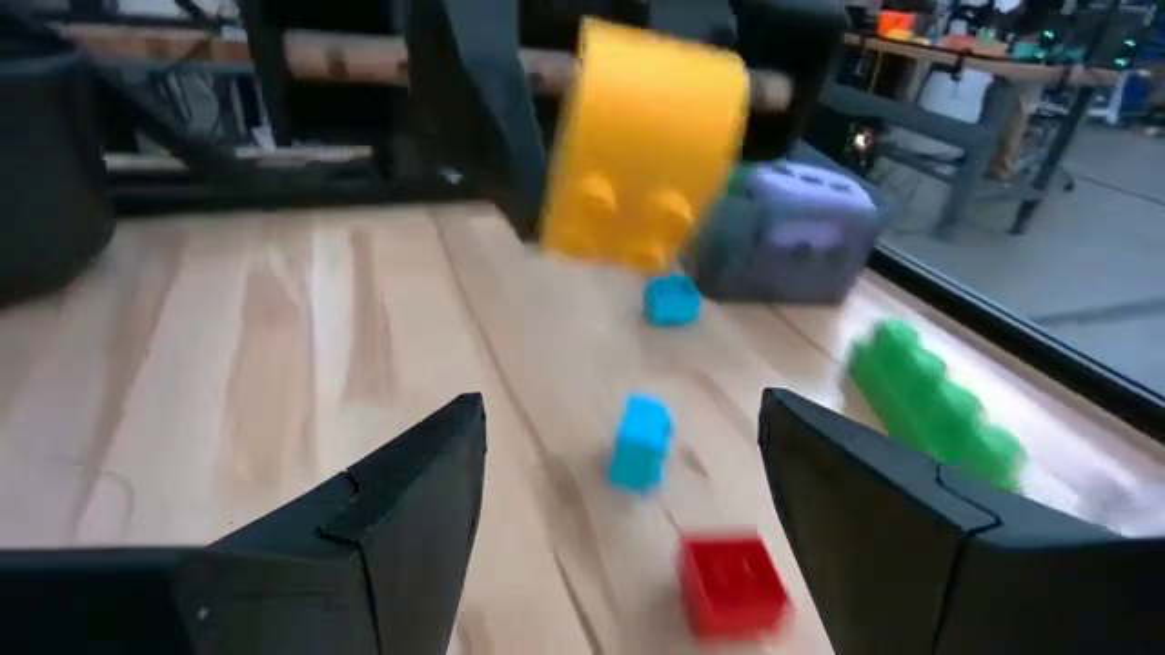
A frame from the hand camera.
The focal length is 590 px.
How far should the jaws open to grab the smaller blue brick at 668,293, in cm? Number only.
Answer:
3.7
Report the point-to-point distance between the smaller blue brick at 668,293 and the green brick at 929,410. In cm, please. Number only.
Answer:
16.9
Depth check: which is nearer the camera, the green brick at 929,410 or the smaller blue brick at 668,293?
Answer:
green brick
